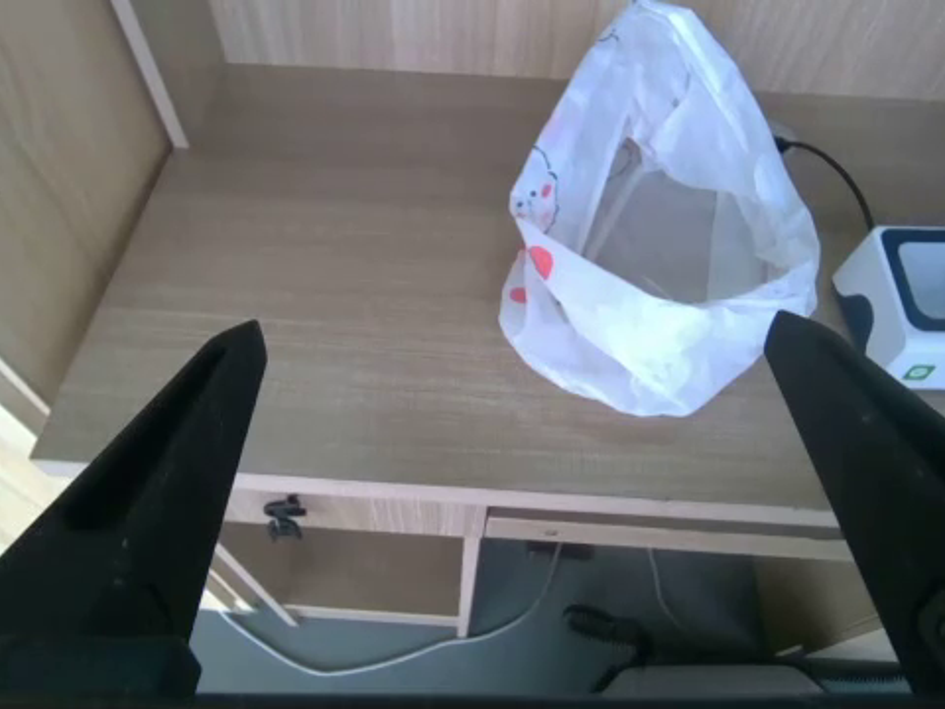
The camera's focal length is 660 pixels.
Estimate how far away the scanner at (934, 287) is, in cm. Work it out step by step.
Physical size ≈ 12.0 cm
Opposite edges: (932, 388), (936, 227)
Size in pixels = √((936 - 932)² + (388 - 227)²) = 161 px
Depth = focal length · physical size / size in pixels = 660 · 12.0 / 161 = 49.2 cm
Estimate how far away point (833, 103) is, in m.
0.68
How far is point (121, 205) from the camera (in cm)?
55.6
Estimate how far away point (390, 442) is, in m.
0.45
